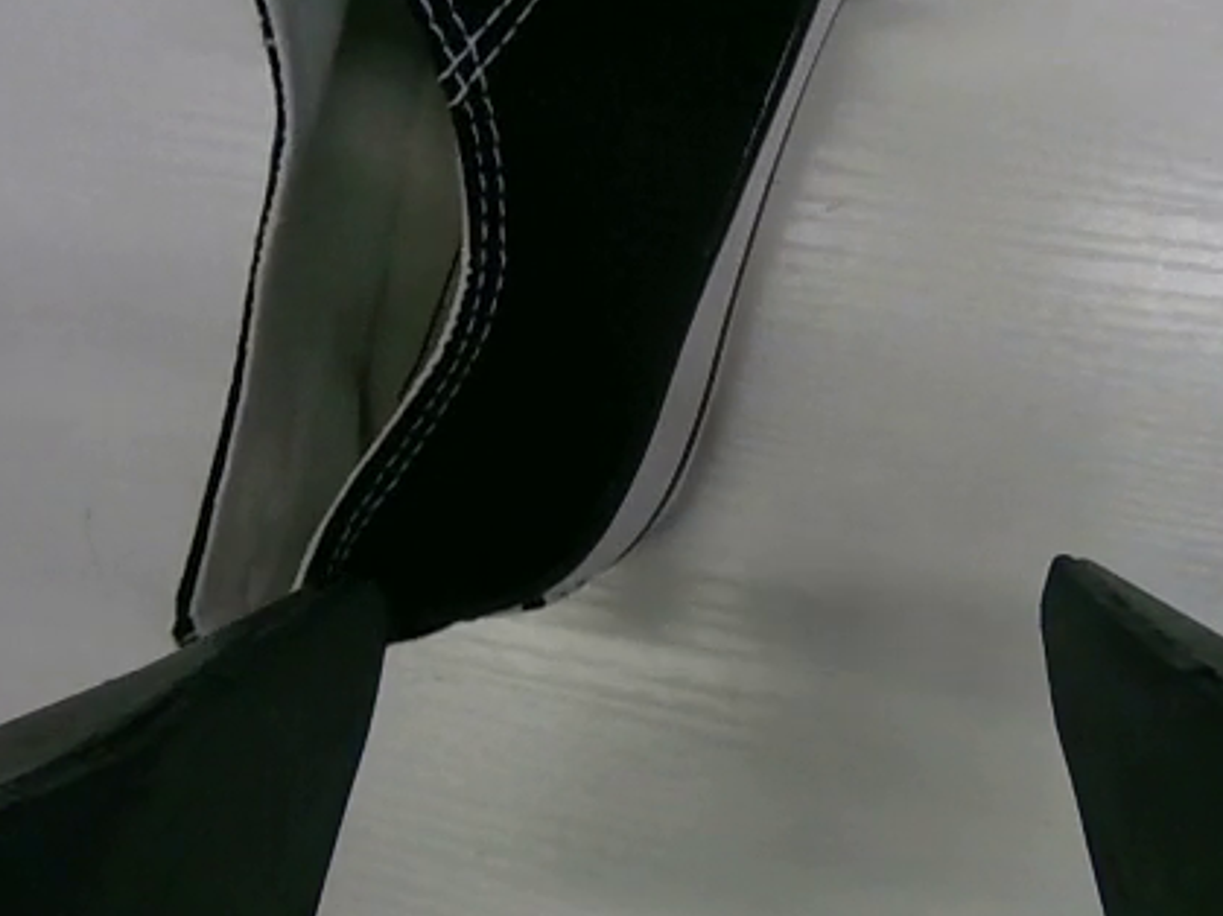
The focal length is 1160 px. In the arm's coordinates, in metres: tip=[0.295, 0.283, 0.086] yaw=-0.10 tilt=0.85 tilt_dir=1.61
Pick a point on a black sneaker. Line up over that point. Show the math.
Black sneaker: pixel (532, 138)
Spot straight below the gripper: (770, 541)
Gap right in the image: about -0.021 m
Gap up in the image: about 0.058 m
Image right, in the arm's axes = (cos(yaw), sin(yaw)) = (cos(-0.10), sin(-0.10)) = (0.995, -0.100)
Image up, in the arm's axes = (-sin(yaw), cos(yaw)) = (0.100, 0.995)
Move = gap right * image right + gap up * image up = -0.021 * (0.995, -0.100) + 0.058 * (0.100, 0.995) = (-0.015, 0.060) m
New position = tip + move = (0.295, 0.283) + (-0.015, 0.060) = (0.280, 0.343) m
Distance to move = sqrt((-0.015)^2 + 0.060^2) = 0.062 m
Lined up already (within 0.02 m)? 0.062 >= 0.02, so no
